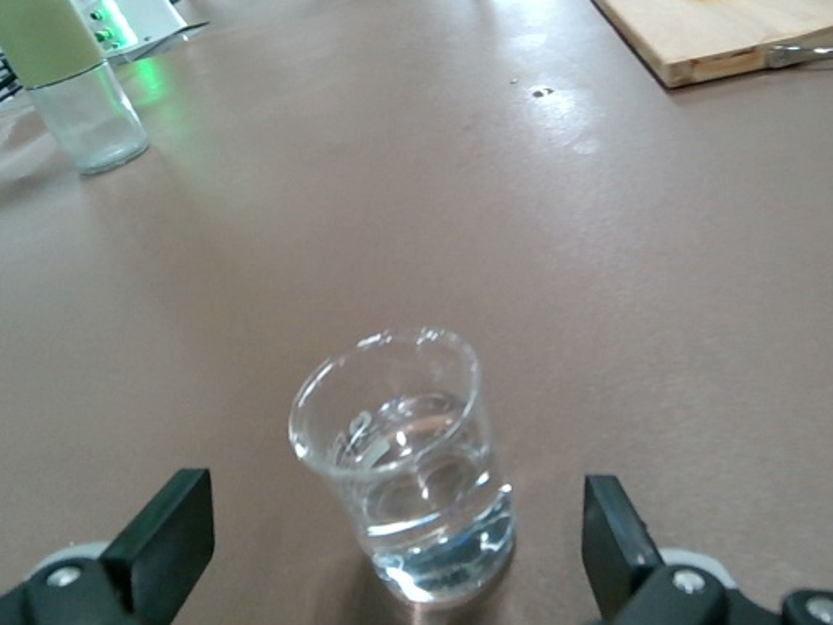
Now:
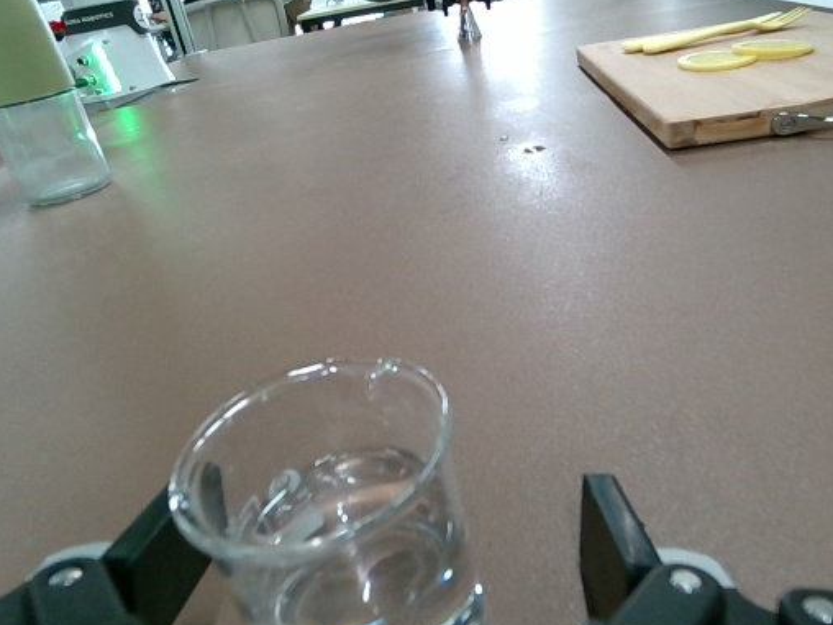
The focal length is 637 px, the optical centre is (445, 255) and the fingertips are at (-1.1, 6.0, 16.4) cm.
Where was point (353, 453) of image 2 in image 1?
[409, 396]
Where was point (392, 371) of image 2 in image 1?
[433, 338]
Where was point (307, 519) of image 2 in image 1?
[378, 445]
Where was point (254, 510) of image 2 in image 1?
[342, 442]
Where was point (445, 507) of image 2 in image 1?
[480, 432]
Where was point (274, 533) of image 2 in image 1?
[356, 456]
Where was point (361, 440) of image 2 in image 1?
[414, 387]
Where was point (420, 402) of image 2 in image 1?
[457, 360]
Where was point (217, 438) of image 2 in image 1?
[313, 395]
